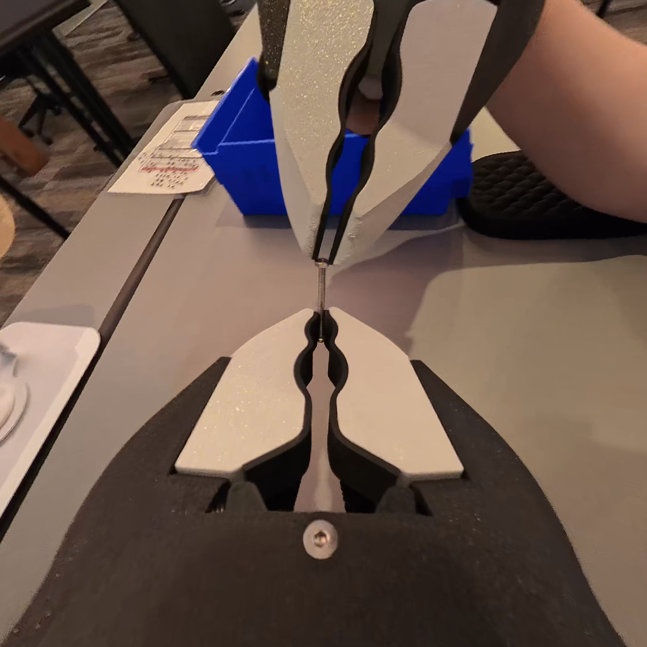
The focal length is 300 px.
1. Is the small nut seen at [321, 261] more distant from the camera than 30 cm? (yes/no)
No.
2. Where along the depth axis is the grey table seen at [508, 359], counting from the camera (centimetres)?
It's 25.3 cm away.
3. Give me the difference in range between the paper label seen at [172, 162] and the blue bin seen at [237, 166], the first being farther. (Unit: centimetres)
The paper label seen at [172, 162] is 18.6 cm farther back.
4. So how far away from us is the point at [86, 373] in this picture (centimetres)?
Roughly 33.3 cm from the viewpoint.
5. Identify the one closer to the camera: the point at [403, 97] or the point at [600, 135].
The closer one is the point at [403, 97].
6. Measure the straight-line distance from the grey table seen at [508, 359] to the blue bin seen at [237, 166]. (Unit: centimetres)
Somewhere around 33.8 cm.
